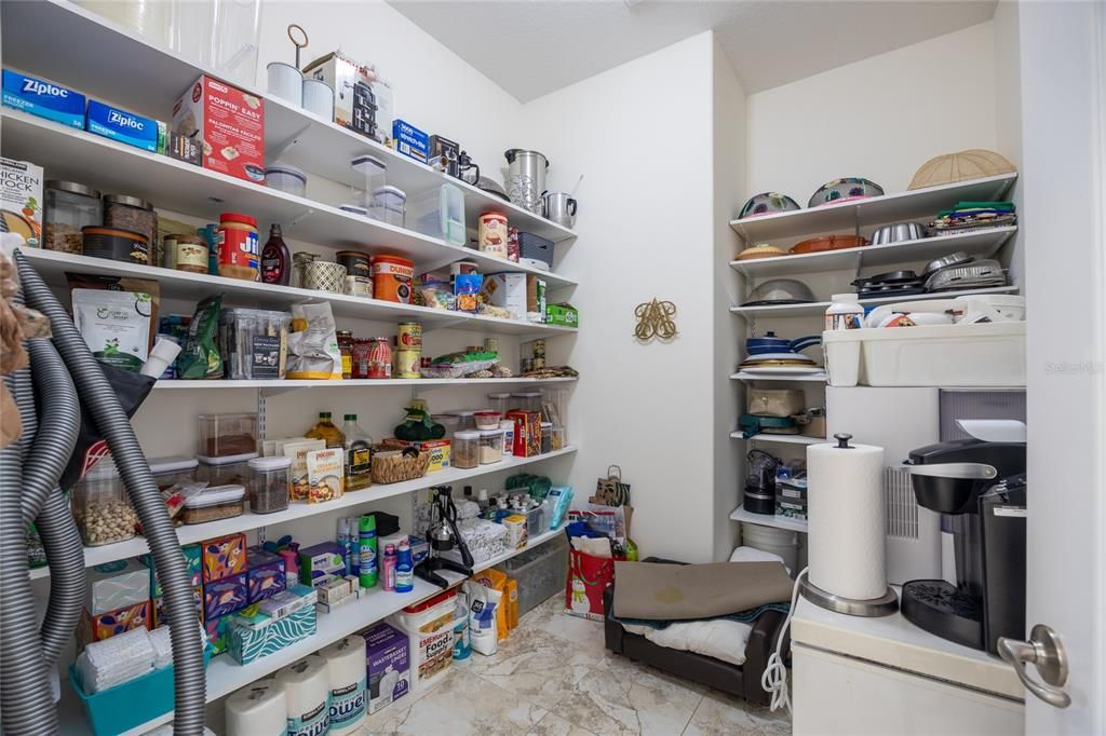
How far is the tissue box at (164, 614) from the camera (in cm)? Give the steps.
Edge pixels: (151, 605), (202, 605)
True size ≈ 14.5 cm
Size in pixels = 202 − 151 = 51 px
Focal length ≈ 470 px
Depth = focal length × true size ÷ size in pixels = 470 × 14.5 ÷ 51 = 133.6 cm
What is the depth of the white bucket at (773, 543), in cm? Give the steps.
Edge pixels: (741, 524), (797, 552)
True size ≈ 33.5 cm
Size in pixels = √((797 − 741)² + (552 − 524)²) = 63 px
Depth = focal length × true size ÷ size in pixels = 470 × 33.5 ÷ 63 = 249.9 cm
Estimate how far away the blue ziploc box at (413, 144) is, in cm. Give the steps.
Edge pixels: (391, 132), (430, 148)
True size ≈ 17.4 cm
Size in pixels = √((430 − 391)² + (148 − 132)²) = 42 px
Depth = focal length × true size ÷ size in pixels = 470 × 17.4 ÷ 42 = 194.7 cm
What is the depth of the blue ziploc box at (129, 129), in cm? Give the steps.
Edge pixels: (86, 113), (163, 139)
True size ≈ 20.4 cm
Size in pixels = √((163 − 86)² + (139 − 113)²) = 81 px
Depth = focal length × true size ÷ size in pixels = 470 × 20.4 ÷ 81 = 118.4 cm
